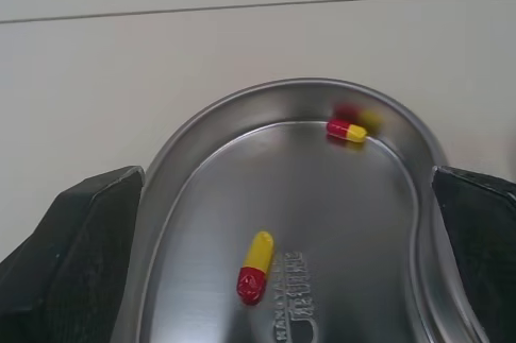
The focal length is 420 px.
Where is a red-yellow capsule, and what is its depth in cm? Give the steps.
Pixel: (254, 270)
Opposite edges: (246, 304), (264, 232)
Size in pixels = √((264 - 246)² + (304 - 232)²) = 74 px
Real size ≈ 2.7 cm
Distance from the camera = focal length · real size / size in pixels = 420 · 2.7 / 74 = 15.3 cm
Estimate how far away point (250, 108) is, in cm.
18.8
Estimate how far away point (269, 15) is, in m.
0.267
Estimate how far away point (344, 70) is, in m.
0.223
